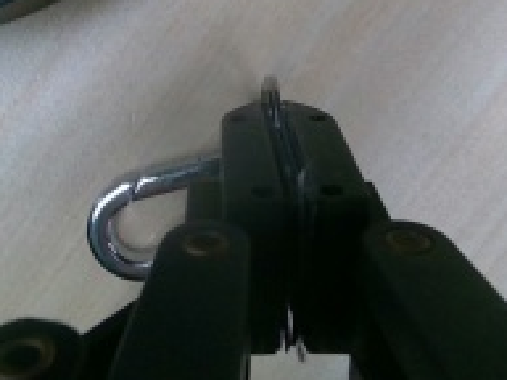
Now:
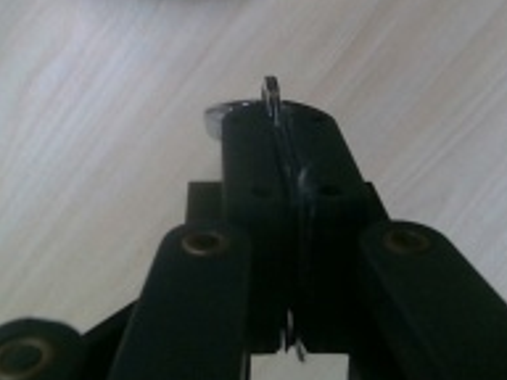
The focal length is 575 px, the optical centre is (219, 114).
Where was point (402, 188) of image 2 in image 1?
hidden
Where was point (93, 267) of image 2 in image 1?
out of view
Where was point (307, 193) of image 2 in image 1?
on the gripper
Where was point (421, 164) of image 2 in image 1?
hidden
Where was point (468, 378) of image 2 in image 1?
on the gripper
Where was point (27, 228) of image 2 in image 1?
out of view
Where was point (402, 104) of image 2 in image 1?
hidden
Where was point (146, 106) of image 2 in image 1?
out of view
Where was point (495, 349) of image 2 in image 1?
on the gripper
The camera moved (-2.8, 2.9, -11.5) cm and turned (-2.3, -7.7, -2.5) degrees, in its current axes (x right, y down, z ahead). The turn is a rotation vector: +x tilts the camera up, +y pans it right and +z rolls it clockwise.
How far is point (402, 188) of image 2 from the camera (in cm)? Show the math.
In image 1: hidden, so can't triangulate
Estimated depth ≈ 25.2 cm
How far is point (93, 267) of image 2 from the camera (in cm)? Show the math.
In image 1: out of view, so can't triangulate
Estimated depth ≈ 26.3 cm
